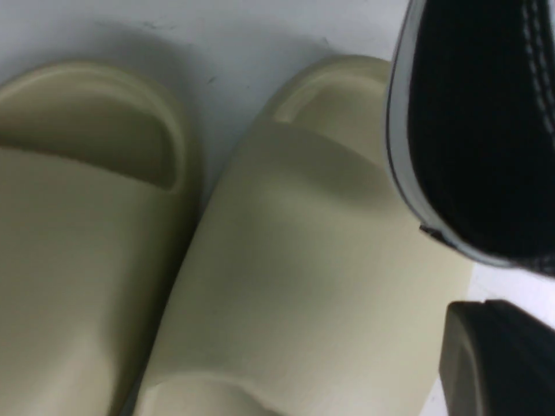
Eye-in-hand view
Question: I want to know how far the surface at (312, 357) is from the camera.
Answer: 14.6 cm

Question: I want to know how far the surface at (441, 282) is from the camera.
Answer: 18.1 cm

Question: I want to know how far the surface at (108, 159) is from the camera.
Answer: 20.4 cm

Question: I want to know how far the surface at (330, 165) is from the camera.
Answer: 17.4 cm

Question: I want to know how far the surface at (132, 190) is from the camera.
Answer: 17.9 cm

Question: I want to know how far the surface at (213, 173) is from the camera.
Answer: 22.0 cm

